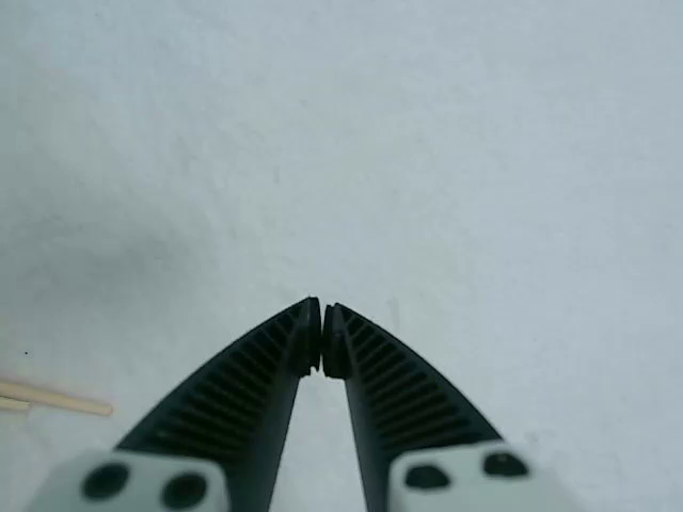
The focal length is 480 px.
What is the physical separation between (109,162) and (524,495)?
0.201 metres

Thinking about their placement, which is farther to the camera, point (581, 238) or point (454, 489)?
point (581, 238)

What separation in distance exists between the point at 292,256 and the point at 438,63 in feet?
0.354

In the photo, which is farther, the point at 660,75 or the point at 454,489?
the point at 660,75

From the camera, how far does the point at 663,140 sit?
0.225 metres

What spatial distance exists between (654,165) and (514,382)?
121 mm

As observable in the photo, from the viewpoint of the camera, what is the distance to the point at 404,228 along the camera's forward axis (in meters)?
0.223

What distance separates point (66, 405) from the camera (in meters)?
0.219

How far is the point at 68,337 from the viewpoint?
0.216m

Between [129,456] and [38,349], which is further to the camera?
[38,349]

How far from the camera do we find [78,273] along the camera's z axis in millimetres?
213

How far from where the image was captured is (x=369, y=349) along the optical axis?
113 millimetres

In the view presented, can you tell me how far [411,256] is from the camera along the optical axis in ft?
0.735

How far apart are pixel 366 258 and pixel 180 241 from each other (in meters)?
0.084

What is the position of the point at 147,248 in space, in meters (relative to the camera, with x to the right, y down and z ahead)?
(-0.083, 0.000, 0.214)

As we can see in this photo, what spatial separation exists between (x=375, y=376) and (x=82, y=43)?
19.1cm

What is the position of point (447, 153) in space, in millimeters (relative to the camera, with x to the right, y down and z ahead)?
(51, -44, 221)

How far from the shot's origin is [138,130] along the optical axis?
0.687 ft

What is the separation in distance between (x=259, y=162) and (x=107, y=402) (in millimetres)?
128

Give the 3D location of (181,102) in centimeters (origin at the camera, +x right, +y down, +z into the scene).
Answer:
(-6.6, -6.3, 21.0)

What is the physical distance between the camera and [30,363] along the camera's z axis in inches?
8.49
